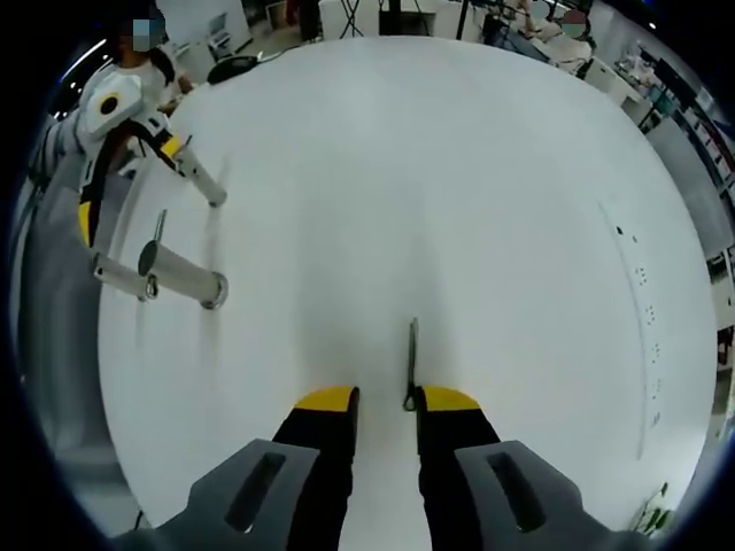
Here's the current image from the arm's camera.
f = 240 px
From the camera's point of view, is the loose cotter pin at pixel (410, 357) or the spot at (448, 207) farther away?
The spot at (448, 207) is the farther one.
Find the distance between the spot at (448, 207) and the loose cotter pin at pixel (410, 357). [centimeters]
Close to 10.3 centimeters.
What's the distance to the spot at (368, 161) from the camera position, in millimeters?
It's 173 millimeters away.
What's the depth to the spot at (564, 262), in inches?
About 5.8 inches from the camera.
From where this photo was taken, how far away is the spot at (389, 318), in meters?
I'd estimate 0.137 meters.
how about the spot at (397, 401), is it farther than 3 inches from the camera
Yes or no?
yes
